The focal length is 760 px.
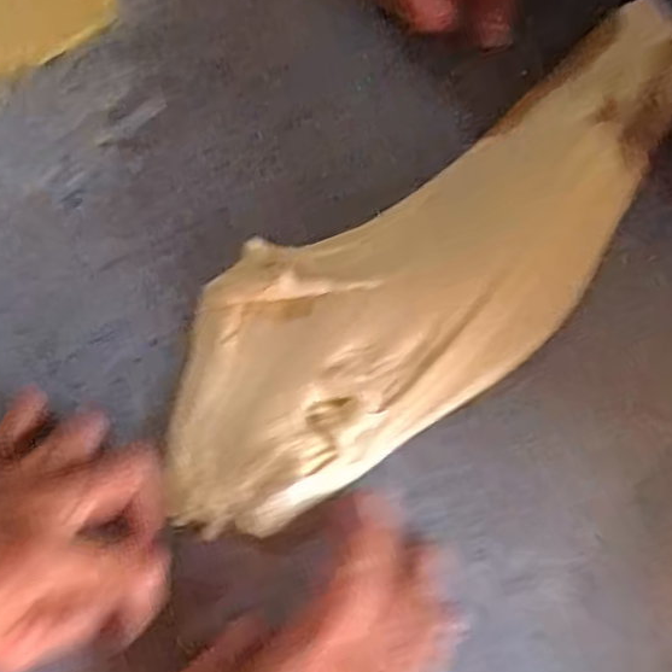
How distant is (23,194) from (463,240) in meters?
0.22

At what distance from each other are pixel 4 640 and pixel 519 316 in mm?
267

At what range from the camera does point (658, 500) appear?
14.38 inches

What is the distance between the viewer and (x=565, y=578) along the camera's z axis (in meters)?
0.35

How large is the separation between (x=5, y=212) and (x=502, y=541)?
0.29 m

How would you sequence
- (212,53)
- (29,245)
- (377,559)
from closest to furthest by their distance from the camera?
(377,559) < (29,245) < (212,53)

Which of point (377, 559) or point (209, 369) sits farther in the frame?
point (209, 369)

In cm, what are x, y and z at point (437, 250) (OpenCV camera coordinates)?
(4.8, -4.1, 37.5)

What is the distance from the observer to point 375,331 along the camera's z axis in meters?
0.35

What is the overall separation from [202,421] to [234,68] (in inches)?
7.73

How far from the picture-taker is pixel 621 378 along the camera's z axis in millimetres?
383

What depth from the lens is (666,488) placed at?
36.8 centimetres

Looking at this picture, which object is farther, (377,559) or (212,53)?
(212,53)

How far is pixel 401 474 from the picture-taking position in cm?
35.2

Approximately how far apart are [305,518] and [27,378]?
0.15 meters

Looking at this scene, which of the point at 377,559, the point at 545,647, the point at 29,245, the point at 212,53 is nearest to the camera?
the point at 377,559

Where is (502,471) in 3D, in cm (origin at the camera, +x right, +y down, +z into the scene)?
(7.7, 6.4, 36.2)

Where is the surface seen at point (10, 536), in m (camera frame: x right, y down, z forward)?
(-0.126, 0.078, 0.281)

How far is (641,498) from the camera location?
14.37 inches

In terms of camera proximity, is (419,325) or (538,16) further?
(538,16)

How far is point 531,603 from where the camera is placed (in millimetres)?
340

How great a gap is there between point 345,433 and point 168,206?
14.7cm

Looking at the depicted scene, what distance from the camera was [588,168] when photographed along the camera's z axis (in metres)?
0.40
